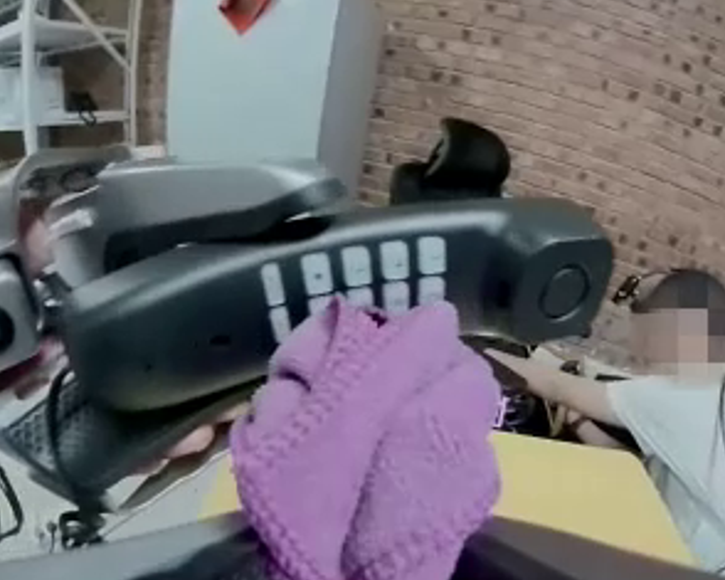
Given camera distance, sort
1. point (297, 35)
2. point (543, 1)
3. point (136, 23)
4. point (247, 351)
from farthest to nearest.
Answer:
point (136, 23)
point (543, 1)
point (297, 35)
point (247, 351)

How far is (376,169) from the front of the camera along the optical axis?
1.509 meters

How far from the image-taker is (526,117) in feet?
4.132

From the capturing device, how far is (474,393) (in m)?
0.092

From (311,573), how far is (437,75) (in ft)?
5.036

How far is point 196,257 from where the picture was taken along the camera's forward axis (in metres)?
0.097

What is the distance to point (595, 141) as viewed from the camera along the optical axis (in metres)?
1.206

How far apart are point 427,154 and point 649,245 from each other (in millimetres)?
948

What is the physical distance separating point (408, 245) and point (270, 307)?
43mm

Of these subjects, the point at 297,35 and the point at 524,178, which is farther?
the point at 524,178

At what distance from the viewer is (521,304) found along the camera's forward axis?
11.0 cm

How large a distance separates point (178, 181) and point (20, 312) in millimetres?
66

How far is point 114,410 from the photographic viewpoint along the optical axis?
0.337 ft

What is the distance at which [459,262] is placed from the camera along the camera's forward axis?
0.112 metres

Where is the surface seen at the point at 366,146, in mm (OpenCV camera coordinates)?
(15, -584, 1486)

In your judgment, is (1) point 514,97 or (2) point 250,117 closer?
(2) point 250,117

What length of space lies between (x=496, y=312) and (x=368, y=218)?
0.050m

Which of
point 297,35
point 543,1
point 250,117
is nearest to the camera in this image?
point 297,35

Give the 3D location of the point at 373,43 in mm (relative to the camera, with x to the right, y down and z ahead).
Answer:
(37, -851, 1177)

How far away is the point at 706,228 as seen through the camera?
1.149 metres

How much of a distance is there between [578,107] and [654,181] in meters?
0.399

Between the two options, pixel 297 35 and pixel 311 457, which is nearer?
pixel 311 457

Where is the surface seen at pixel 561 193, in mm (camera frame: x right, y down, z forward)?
(751, -376, 1315)
